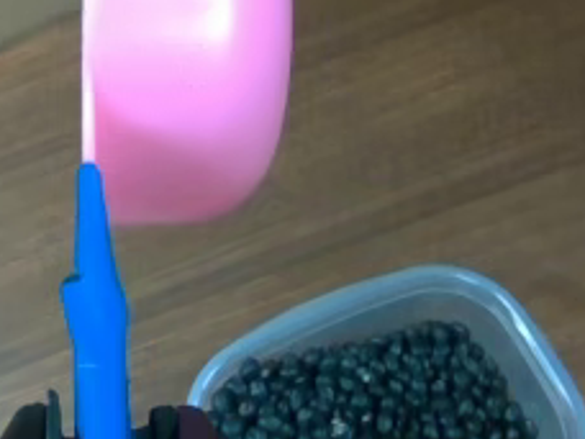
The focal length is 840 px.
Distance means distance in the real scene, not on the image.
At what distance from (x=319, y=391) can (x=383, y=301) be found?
0.051 metres

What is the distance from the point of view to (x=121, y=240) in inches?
19.81

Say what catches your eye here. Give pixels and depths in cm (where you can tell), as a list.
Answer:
- pink scoop (191, 29): 13.1 cm
- clear tub (550, 376)

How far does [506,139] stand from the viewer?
19.95 inches

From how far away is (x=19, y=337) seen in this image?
48.3 centimetres

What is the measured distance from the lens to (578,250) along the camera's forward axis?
478 millimetres

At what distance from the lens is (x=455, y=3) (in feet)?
1.802

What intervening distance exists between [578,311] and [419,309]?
0.096 meters

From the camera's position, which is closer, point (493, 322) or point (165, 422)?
point (165, 422)

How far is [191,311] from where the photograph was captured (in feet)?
1.580

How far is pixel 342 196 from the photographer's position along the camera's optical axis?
502 mm

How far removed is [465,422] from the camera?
0.414 m

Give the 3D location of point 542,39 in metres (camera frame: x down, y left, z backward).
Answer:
(-0.109, -0.146, -0.532)

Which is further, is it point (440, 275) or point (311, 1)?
point (311, 1)

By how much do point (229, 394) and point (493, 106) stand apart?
9.51 inches

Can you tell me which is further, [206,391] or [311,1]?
[311,1]

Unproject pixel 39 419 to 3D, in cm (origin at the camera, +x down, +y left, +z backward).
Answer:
(2.1, 2.6, -8.5)

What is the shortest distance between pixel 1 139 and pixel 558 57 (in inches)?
13.91
